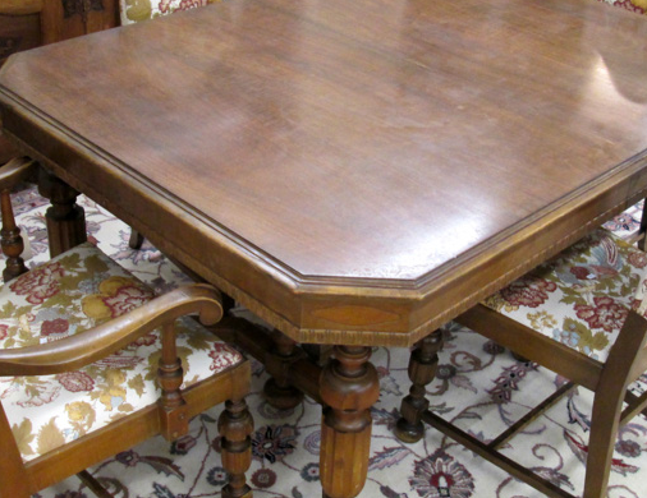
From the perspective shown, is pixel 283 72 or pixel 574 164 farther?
pixel 283 72

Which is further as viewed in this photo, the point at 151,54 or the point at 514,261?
the point at 151,54

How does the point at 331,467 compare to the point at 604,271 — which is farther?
the point at 604,271

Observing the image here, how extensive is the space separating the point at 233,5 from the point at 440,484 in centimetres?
120

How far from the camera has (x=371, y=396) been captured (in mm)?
1497

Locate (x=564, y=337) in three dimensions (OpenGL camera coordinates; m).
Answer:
(0.44, -0.16, -1.70)

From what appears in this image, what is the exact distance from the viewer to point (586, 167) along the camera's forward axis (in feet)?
5.14

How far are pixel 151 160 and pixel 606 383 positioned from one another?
888mm

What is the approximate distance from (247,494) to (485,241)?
72cm

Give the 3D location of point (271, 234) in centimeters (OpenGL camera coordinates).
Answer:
(-8, 2, -136)

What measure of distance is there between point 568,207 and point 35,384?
896mm

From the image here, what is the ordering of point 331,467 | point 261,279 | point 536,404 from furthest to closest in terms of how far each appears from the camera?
point 536,404
point 331,467
point 261,279

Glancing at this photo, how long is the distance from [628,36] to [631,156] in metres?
0.62

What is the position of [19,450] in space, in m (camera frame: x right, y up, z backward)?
(-0.45, -0.30, -1.37)

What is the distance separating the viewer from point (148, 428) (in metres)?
1.51

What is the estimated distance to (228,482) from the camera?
5.90ft

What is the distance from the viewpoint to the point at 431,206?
4.74 ft

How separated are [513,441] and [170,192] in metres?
1.04

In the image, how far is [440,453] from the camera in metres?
2.02

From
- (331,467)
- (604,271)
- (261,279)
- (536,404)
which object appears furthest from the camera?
(536,404)

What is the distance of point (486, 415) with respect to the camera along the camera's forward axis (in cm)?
213

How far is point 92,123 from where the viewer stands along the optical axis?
5.33 ft

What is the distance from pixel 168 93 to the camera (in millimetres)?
1742
